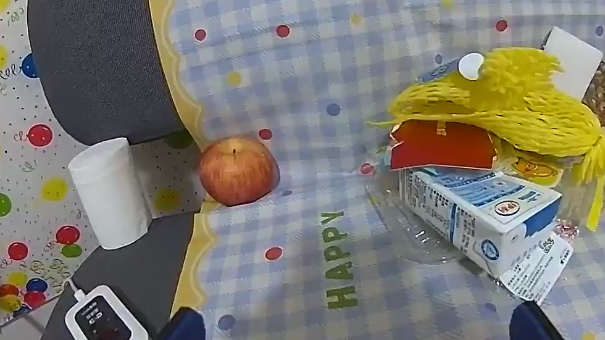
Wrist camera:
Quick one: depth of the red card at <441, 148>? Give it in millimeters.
approximately 273 mm
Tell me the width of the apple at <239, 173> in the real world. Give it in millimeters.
approximately 84 mm
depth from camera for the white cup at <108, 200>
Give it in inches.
approximately 13.3 in
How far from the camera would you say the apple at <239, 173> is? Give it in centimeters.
approximately 37.1 cm
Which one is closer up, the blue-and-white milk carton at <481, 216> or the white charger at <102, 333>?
the blue-and-white milk carton
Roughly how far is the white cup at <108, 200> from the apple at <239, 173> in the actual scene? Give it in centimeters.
approximately 14.7 cm
